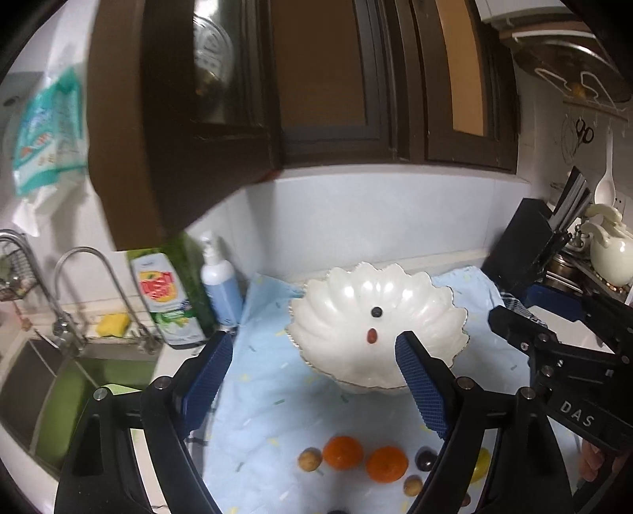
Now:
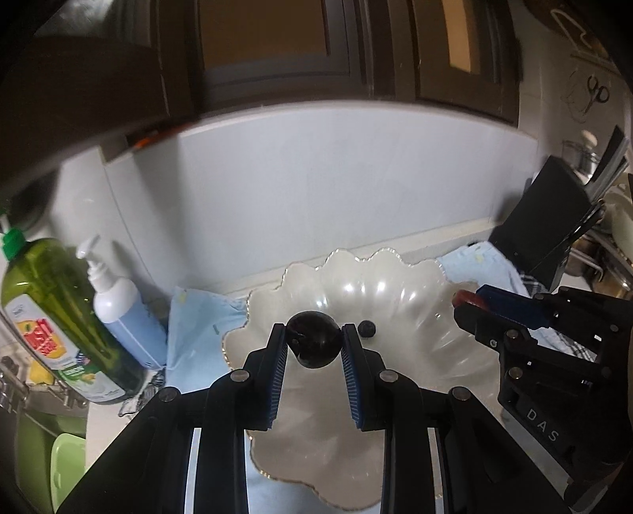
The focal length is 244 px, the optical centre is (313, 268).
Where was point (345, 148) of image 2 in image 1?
[371, 198]
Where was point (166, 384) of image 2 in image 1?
[238, 335]
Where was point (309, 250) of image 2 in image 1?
[345, 261]
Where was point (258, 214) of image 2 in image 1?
[316, 234]
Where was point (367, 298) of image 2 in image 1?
[380, 294]
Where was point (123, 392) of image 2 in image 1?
[202, 338]
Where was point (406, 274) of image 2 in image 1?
[406, 280]
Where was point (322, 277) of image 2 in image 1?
[352, 278]
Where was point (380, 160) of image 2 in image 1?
[393, 206]
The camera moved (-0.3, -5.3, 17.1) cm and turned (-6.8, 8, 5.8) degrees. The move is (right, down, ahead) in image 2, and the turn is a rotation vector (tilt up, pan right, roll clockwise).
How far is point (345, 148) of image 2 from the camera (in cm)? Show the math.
Same point in image 1: (371, 198)
Lens distortion: too large to triangulate
Estimated depth: about 24.4 cm
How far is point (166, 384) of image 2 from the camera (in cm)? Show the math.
Same point in image 1: (238, 335)
Lens distortion: too large to triangulate
Estimated depth: about 23.1 cm
